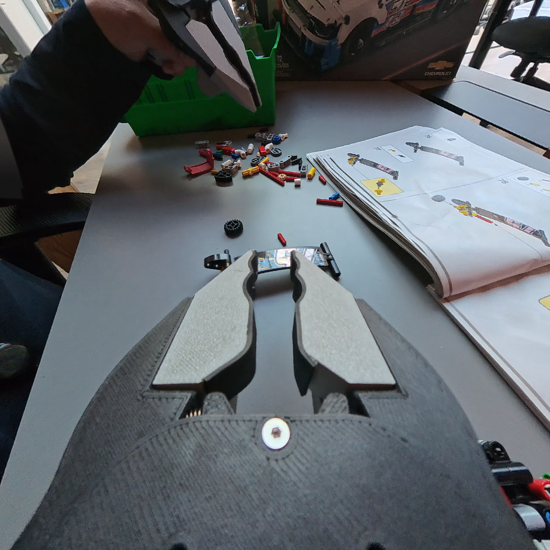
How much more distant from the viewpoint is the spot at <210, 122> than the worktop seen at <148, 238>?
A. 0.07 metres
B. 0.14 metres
B
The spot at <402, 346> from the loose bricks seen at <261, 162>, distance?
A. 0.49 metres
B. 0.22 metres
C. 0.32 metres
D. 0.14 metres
C
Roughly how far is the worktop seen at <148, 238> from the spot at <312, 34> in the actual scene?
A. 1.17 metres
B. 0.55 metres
B
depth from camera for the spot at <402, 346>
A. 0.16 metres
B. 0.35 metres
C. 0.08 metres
C
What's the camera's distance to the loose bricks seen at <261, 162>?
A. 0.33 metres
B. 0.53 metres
A
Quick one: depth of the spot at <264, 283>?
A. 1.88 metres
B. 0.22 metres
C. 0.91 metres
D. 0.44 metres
B
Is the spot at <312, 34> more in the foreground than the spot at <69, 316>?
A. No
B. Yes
A
